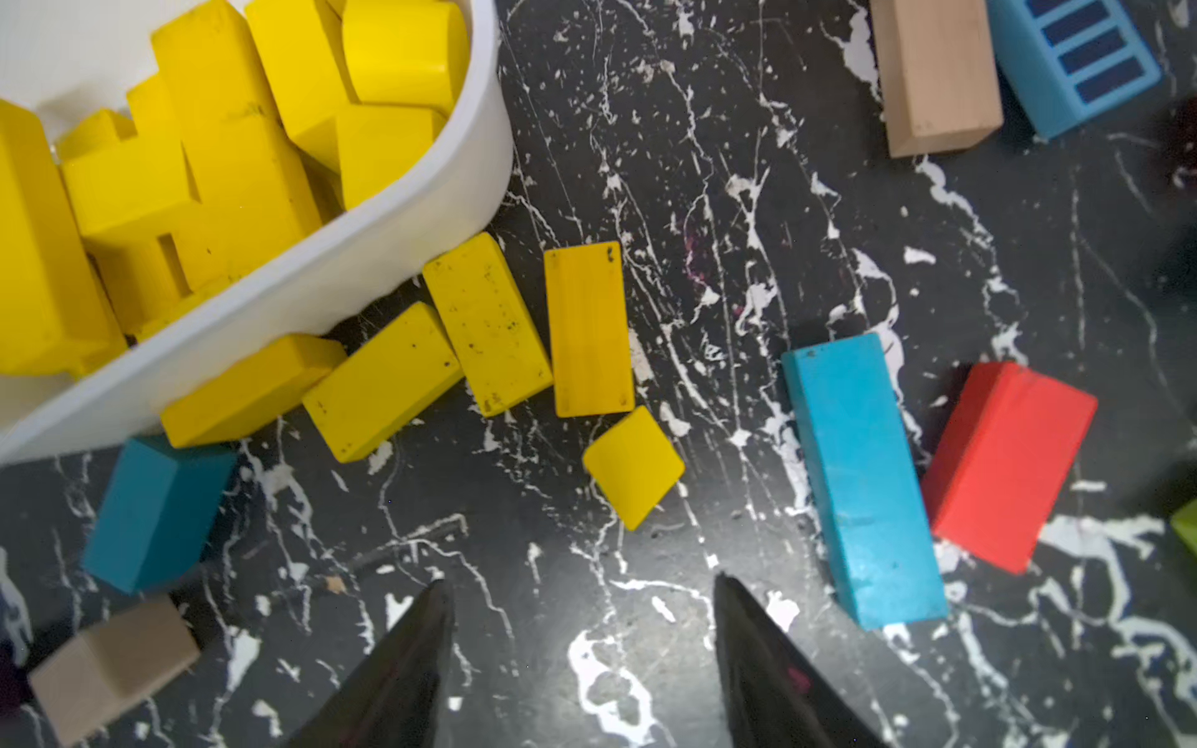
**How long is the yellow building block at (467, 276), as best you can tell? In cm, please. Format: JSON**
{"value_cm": 6.0}

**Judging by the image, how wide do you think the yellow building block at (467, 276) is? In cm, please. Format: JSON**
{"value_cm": 3.0}

